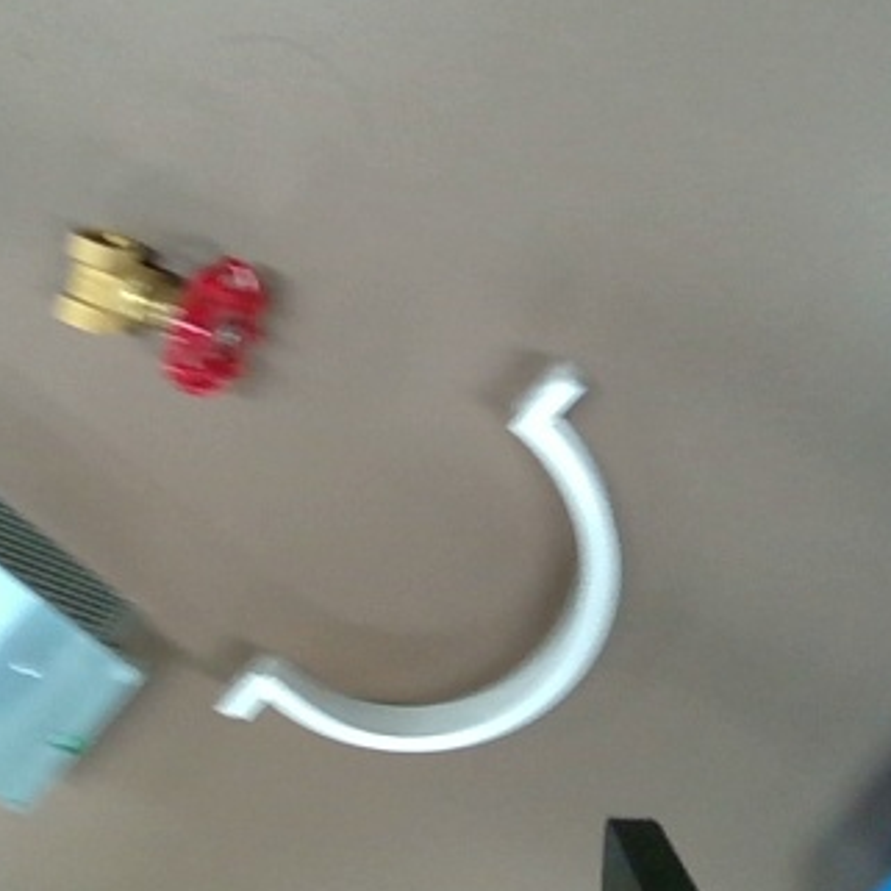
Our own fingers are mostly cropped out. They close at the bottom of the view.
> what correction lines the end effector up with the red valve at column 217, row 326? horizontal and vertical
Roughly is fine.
4cm left and 9cm up
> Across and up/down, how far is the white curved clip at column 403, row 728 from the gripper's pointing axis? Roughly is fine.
3cm right and 7cm down
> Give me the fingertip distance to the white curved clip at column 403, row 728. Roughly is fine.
29cm
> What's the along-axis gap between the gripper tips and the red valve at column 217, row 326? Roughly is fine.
22cm
